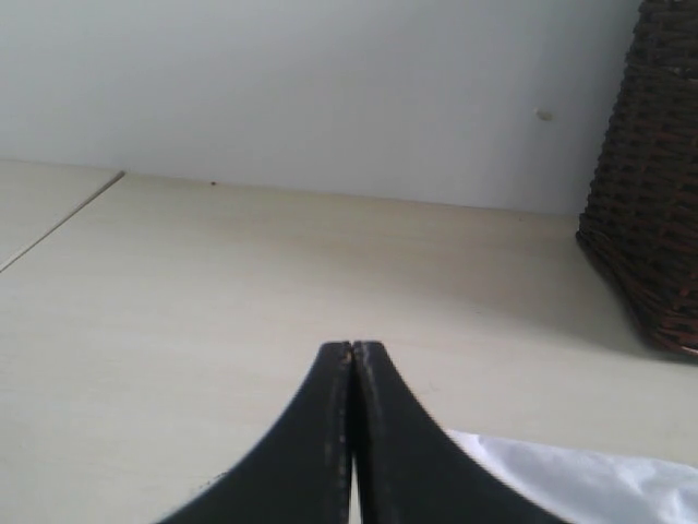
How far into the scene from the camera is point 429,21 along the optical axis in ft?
1.940

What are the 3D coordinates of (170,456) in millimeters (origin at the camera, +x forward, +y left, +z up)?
(339, 111, -137)

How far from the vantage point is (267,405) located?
1.250 feet

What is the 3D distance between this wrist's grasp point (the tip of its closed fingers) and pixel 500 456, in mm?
275

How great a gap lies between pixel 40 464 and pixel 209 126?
45.5 cm

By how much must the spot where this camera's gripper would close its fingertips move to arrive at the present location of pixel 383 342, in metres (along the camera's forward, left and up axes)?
(0.327, -0.029, -0.055)

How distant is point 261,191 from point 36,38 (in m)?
0.325

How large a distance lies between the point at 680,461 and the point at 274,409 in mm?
272

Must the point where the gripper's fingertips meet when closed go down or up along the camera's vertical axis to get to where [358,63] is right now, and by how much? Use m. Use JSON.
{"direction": "up", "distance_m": 0.233}

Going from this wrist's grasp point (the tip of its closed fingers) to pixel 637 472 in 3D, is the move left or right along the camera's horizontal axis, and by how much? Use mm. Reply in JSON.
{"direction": "right", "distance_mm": 183}

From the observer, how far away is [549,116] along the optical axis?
24.61 inches

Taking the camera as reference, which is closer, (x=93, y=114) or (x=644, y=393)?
(x=644, y=393)

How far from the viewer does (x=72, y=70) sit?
0.676m

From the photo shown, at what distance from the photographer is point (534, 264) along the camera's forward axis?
1.890 ft

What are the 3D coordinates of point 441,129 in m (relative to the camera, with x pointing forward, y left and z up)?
(0.650, -0.114, 0.131)

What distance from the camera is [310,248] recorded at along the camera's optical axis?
1.905ft

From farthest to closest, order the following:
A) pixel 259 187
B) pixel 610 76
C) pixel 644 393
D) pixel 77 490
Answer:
1. pixel 259 187
2. pixel 610 76
3. pixel 644 393
4. pixel 77 490

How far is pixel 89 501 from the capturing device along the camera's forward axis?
311 millimetres

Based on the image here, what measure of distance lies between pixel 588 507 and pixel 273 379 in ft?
0.727

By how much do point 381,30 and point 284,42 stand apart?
113 mm

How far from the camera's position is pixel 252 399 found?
38.5 cm

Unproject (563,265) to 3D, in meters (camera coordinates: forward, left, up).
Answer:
(0.577, -0.231, -0.030)

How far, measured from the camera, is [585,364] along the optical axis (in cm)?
43.9

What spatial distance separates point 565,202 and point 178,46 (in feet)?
1.669

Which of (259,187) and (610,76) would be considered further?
(259,187)

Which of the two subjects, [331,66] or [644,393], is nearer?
[644,393]

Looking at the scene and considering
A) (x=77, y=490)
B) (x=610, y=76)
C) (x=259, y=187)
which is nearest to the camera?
(x=77, y=490)
